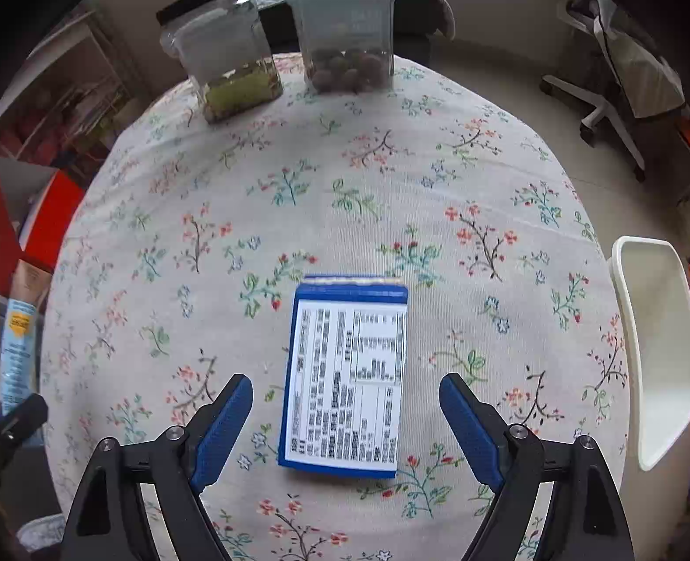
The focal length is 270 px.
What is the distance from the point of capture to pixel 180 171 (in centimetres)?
20.8

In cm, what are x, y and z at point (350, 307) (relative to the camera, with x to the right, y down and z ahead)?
(0.3, 1.2, 12.3)

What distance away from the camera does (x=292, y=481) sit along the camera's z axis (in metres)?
0.11

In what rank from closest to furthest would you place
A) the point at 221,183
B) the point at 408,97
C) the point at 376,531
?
1. the point at 376,531
2. the point at 221,183
3. the point at 408,97

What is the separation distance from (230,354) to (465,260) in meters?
0.15

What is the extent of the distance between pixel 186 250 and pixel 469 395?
0.638 ft

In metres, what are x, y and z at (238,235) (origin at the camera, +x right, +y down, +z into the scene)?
(-0.071, -0.031, 0.170)

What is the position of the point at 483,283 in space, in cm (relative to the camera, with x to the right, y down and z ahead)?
(7.9, 0.1, 14.1)

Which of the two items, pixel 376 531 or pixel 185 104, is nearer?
pixel 376 531

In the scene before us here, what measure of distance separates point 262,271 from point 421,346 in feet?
0.33

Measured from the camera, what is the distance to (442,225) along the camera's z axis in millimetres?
158

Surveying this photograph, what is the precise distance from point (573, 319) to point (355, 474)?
6.22 inches

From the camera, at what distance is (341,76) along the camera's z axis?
8.54 inches

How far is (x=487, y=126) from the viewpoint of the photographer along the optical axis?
19.5cm

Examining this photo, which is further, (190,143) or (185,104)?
(185,104)

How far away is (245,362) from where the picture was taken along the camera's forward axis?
13.8 centimetres

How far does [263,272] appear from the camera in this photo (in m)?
0.16

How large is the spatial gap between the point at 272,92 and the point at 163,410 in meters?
0.30

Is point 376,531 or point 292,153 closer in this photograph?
point 376,531

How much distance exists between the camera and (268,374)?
134 millimetres

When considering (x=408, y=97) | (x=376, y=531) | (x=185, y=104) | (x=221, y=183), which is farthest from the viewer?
(x=185, y=104)

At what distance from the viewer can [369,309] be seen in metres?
0.12

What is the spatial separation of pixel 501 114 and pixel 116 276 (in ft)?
1.31
